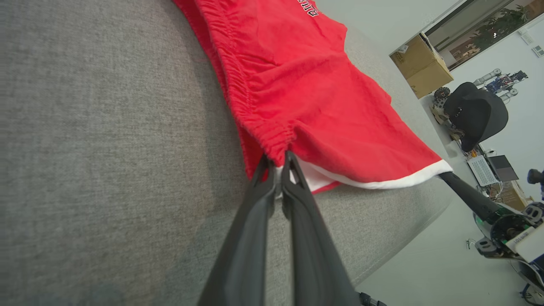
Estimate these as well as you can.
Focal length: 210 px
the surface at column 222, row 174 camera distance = 12.9 centimetres
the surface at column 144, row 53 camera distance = 12.5 centimetres
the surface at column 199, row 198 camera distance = 11.7 centimetres
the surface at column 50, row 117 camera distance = 8.7 centimetres
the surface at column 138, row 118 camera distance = 11.0 centimetres
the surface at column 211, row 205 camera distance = 12.0 centimetres
